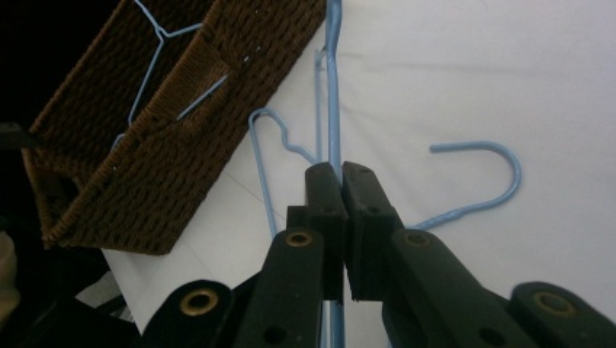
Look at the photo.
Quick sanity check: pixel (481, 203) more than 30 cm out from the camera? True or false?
false
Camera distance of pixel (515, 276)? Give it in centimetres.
It's 18.6 cm away.
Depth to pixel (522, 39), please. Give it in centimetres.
That's 23.5 cm.
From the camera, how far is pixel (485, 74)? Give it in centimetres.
About 24.1 cm.
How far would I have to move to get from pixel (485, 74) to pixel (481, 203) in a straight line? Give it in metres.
Straight line: 0.104 m.
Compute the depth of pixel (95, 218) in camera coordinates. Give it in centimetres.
Maybe 29.4 cm.
